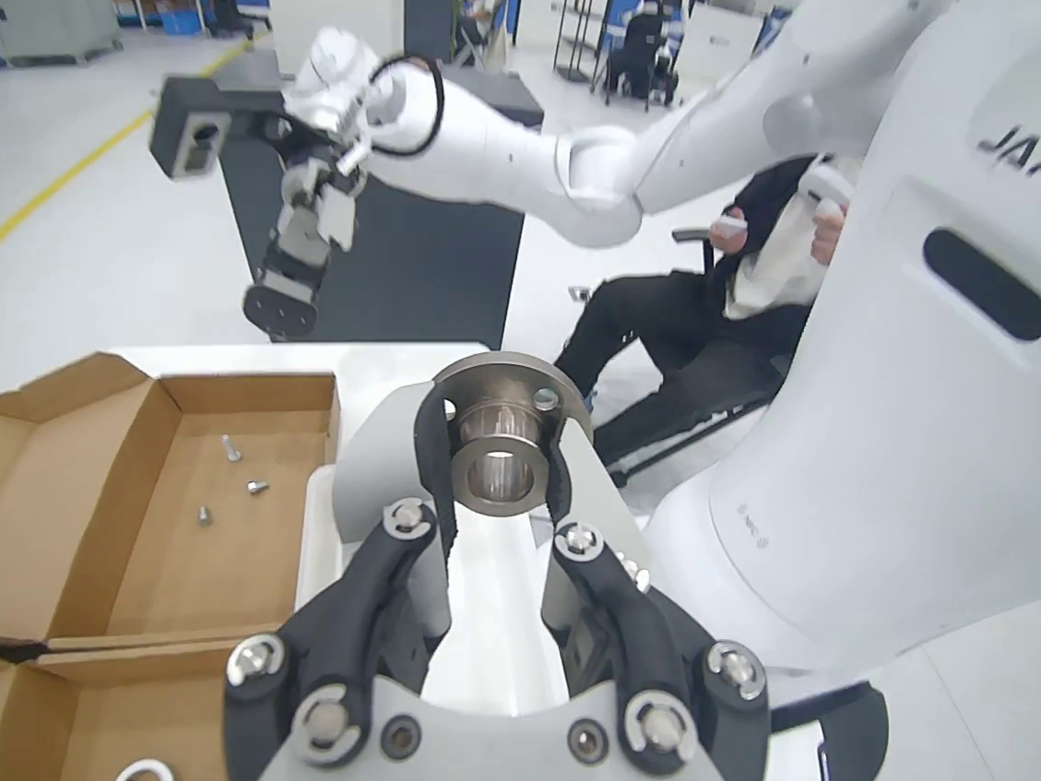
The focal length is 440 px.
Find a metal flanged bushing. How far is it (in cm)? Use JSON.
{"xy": [510, 403], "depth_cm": 13.5}
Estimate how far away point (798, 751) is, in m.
0.706
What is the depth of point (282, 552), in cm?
47.4
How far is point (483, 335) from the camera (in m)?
1.488
